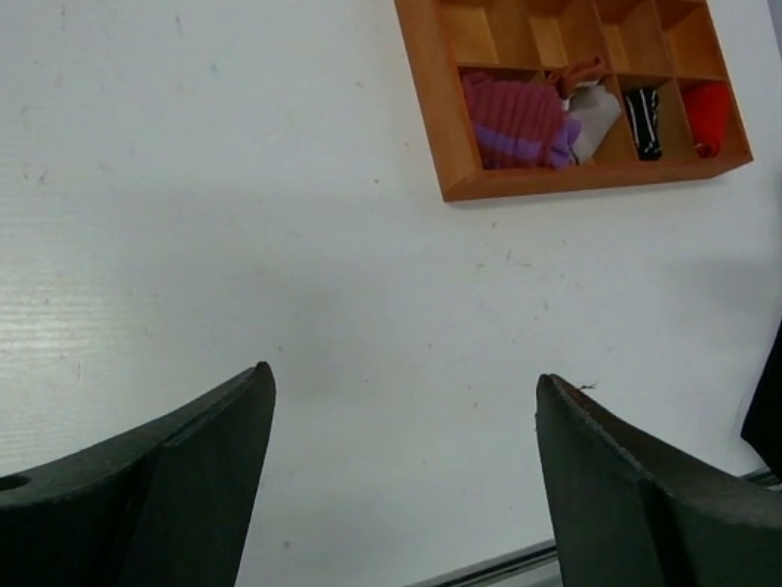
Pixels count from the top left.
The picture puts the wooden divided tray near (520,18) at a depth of 0.47 meters.
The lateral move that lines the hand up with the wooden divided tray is 0.08 meters right.
